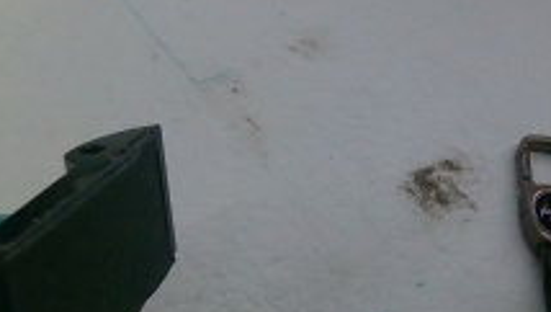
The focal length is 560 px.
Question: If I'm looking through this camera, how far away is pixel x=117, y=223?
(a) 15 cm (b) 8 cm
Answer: b

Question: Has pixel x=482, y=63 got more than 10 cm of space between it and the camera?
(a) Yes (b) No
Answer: a

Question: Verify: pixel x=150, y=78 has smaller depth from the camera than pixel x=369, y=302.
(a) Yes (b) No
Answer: b

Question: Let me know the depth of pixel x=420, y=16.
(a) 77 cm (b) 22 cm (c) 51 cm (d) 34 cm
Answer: b

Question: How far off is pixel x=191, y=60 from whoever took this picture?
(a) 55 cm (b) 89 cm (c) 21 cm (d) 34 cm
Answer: c

